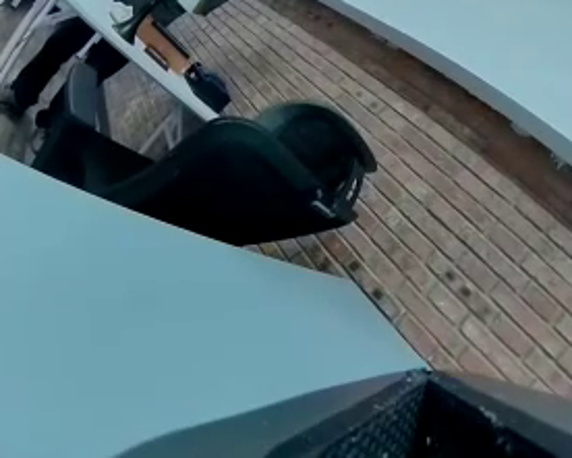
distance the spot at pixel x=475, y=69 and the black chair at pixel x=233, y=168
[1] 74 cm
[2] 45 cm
[1] 74 cm
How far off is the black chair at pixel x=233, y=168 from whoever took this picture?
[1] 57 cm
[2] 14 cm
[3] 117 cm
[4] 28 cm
[1] 57 cm
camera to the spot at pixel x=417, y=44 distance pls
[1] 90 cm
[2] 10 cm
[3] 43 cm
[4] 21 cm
[1] 90 cm
